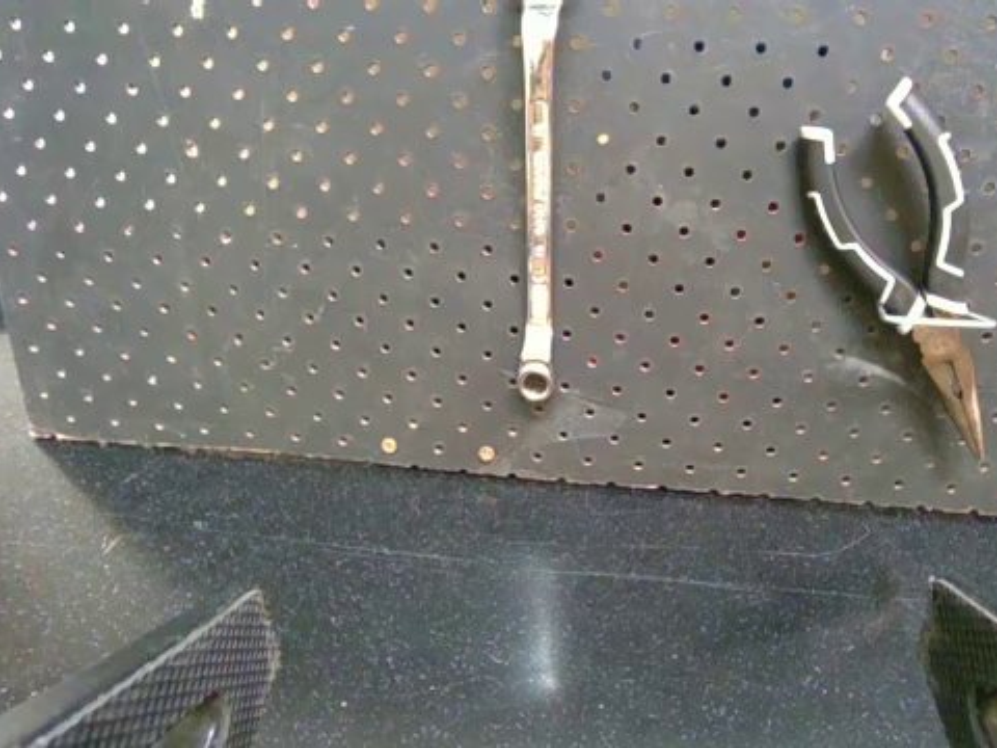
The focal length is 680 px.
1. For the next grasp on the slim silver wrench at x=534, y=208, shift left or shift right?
Left.
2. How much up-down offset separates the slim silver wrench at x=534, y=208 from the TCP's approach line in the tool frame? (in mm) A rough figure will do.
Up: 6 mm.
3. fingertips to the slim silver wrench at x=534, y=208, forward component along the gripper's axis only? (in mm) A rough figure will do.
233 mm.
